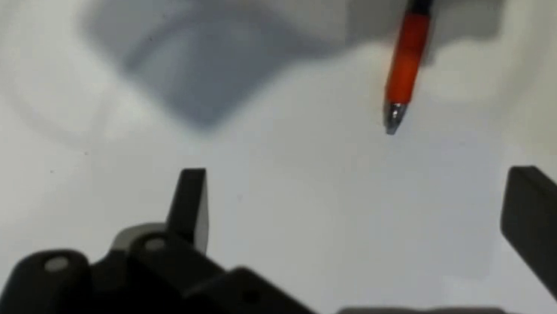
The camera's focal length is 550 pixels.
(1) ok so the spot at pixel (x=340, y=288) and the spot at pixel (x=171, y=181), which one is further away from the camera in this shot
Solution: the spot at pixel (x=340, y=288)
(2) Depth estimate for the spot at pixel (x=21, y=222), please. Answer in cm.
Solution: 25.1 cm
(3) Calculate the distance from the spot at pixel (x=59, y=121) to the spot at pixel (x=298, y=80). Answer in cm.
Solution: 10.6 cm
